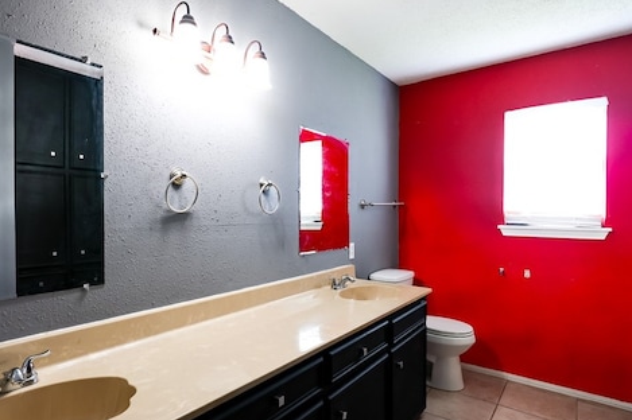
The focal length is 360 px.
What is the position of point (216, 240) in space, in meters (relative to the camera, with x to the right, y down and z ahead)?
(-0.46, 0.14, 1.64)

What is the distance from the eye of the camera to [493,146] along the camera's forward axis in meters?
2.91

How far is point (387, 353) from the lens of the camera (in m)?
1.80

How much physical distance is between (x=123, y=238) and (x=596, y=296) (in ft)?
9.62

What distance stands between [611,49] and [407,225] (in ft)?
5.96

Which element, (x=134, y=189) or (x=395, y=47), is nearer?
(x=134, y=189)

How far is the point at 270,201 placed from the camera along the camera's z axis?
1.94 metres

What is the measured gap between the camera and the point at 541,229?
2688 mm

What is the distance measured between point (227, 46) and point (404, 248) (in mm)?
2345

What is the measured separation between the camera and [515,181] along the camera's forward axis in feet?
9.28

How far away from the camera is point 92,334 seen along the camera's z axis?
116 cm

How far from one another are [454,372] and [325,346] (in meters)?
1.79

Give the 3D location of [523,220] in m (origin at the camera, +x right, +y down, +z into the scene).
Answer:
(1.55, 0.08, 2.79)

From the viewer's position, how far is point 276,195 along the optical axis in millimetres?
1972

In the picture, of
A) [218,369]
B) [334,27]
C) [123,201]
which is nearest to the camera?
[218,369]

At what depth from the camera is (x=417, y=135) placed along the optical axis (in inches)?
128

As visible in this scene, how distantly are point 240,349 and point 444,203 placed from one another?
7.72 feet

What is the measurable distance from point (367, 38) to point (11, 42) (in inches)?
77.9

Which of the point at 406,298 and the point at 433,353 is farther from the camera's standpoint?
the point at 433,353

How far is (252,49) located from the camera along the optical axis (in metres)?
1.81

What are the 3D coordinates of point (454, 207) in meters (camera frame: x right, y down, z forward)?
(1.14, -0.01, 3.06)

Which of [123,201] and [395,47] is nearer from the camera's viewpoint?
[123,201]

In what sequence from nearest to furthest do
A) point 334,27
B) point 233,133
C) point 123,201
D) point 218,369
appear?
point 218,369, point 123,201, point 233,133, point 334,27
